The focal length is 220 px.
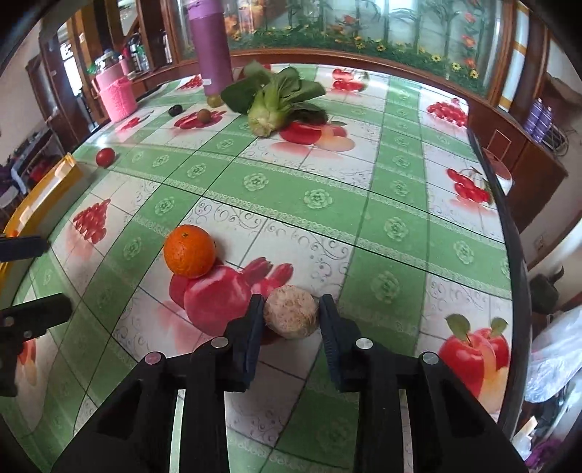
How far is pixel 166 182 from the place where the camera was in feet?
0.652

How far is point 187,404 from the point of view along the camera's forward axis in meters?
0.047

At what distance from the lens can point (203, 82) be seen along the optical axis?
12.78 inches

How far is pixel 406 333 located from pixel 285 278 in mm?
86

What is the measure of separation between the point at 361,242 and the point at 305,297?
0.208ft

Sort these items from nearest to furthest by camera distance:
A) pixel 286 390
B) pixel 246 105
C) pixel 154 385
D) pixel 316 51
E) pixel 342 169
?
pixel 154 385 < pixel 286 390 < pixel 342 169 < pixel 246 105 < pixel 316 51

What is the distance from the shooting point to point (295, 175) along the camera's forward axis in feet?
0.640

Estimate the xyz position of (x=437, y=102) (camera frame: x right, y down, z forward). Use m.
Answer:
(0.255, -0.241, 0.264)

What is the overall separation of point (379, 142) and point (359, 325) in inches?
8.27

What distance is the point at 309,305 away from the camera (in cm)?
11.4

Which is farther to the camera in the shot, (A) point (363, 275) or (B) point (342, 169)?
(B) point (342, 169)

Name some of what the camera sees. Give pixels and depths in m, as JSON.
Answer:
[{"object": "orange", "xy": [189, 250], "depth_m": 0.125}, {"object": "beige ball", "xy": [290, 312], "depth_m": 0.112}]

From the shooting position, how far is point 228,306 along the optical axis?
131 mm

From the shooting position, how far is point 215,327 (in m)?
0.124

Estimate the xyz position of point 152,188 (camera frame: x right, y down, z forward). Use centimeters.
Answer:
(-14.2, -5.7, 19.6)

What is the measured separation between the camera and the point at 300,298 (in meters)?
0.116

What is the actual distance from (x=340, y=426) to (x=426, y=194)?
202 mm

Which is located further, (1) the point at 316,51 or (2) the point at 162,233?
(1) the point at 316,51
